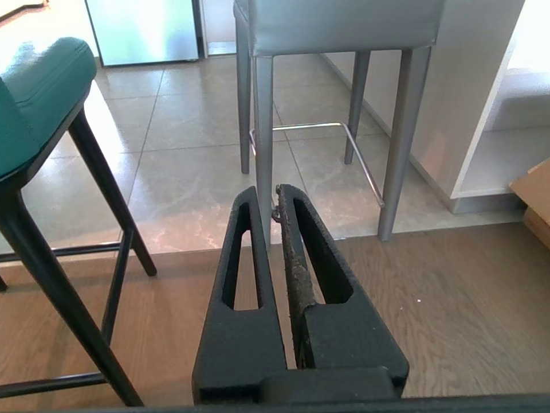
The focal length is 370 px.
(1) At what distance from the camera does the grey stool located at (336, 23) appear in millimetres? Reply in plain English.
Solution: Looks like 730 mm.
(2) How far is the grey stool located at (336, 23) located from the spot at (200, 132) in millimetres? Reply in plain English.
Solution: Straight line: 1027 mm.
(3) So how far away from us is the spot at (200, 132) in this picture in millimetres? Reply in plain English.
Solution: About 1648 mm.
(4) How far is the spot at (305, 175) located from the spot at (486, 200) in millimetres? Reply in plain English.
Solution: Around 584 mm.
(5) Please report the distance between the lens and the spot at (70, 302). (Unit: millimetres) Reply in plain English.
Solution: 524 mm from the camera.
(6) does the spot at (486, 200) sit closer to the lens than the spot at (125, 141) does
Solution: Yes
